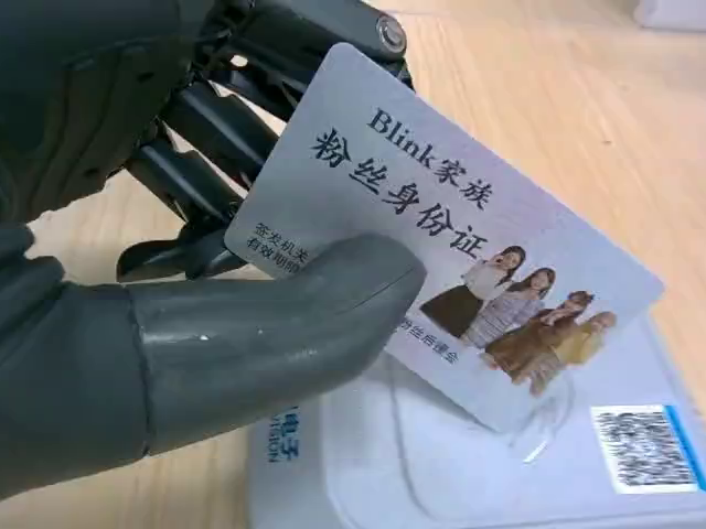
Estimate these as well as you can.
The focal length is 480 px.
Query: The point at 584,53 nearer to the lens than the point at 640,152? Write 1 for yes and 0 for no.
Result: 0
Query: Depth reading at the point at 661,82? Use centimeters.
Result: 29.5 cm
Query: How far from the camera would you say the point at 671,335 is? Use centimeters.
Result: 17.3 cm
